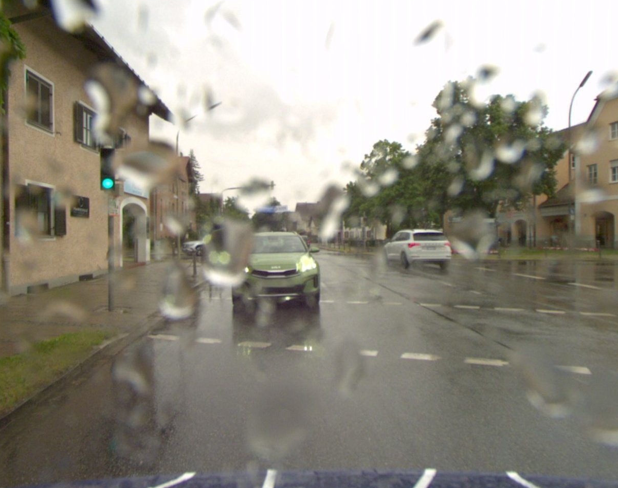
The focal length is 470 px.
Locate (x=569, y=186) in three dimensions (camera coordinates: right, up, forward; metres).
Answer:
(23.26, 5.26, 44.32)

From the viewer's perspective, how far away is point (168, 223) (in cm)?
5998

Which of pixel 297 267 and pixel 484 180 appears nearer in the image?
pixel 297 267

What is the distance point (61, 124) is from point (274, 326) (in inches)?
336

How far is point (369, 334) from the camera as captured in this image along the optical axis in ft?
24.7

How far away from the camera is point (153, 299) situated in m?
11.0

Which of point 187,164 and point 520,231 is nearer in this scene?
point 520,231

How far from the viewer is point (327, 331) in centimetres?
782

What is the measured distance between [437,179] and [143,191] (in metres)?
23.6

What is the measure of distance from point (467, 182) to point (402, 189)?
58.9 feet

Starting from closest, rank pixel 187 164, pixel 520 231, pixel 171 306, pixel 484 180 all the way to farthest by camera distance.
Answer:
pixel 171 306 → pixel 484 180 → pixel 520 231 → pixel 187 164

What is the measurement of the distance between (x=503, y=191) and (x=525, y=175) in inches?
80.6

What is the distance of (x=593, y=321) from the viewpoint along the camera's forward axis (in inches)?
343

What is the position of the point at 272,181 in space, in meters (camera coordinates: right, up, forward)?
(-3.79, 6.18, 45.65)

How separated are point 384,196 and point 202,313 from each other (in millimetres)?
45310

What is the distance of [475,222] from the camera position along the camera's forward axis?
35.2 metres

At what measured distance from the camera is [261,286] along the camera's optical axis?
29.0ft

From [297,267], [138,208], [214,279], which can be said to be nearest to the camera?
[297,267]

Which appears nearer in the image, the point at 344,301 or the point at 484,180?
the point at 344,301

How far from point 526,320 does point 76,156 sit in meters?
12.0

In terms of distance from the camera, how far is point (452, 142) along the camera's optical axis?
36.0 metres

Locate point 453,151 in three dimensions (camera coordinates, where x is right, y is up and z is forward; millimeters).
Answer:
(10318, 6751, 35128)

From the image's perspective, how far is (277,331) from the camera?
313 inches
